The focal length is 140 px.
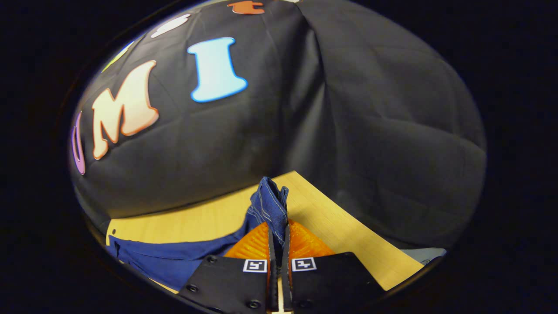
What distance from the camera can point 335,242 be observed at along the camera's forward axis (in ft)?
0.765

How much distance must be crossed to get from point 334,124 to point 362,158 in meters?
0.212

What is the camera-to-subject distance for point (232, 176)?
0.441 meters

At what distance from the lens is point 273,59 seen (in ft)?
1.100

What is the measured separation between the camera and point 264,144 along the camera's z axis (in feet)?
1.530

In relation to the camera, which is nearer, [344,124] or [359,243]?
[359,243]

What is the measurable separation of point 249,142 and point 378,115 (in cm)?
48.1

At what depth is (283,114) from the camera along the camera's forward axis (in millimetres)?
460

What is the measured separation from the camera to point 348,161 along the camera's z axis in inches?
23.58

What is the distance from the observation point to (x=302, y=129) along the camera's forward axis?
0.538 metres

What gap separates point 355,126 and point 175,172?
673 mm

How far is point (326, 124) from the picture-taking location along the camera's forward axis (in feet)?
1.866

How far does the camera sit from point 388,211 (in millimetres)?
455

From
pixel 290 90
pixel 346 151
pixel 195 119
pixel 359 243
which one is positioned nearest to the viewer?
pixel 359 243

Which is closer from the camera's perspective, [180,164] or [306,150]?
[180,164]

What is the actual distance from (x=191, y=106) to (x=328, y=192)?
2.488 ft

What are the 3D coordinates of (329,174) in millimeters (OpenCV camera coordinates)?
(253, 80, 677)

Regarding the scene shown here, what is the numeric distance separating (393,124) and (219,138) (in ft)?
1.953

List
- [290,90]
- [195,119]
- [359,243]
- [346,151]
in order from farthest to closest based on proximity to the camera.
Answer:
[346,151], [290,90], [195,119], [359,243]

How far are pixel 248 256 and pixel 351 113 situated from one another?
59.0cm

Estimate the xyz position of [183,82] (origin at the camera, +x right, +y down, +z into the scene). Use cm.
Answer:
(-25.8, -23.7, 24.9)

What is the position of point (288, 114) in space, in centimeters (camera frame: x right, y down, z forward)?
(3.0, -18.7, 47.1)

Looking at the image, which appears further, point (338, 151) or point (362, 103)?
point (338, 151)
